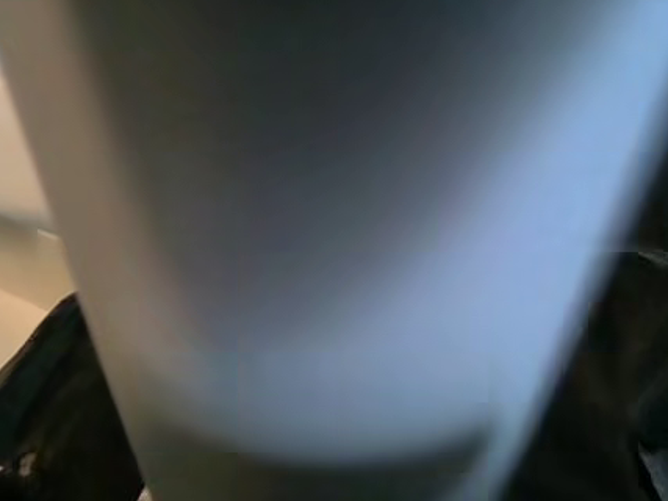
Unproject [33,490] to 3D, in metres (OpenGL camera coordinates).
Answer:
(-0.028, -0.023, -0.060)

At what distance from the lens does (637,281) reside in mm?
78

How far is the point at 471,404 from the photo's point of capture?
0.06 meters

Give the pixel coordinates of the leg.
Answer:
(305, 165)

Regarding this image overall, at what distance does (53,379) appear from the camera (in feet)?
0.21

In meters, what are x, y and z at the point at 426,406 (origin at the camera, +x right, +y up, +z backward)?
(0.009, -0.015, -0.060)

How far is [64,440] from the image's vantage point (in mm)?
63

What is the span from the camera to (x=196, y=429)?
0.06m

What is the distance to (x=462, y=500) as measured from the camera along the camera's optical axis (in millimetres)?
66

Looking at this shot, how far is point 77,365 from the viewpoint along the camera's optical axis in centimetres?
6.7

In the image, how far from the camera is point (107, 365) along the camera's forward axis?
6.9cm
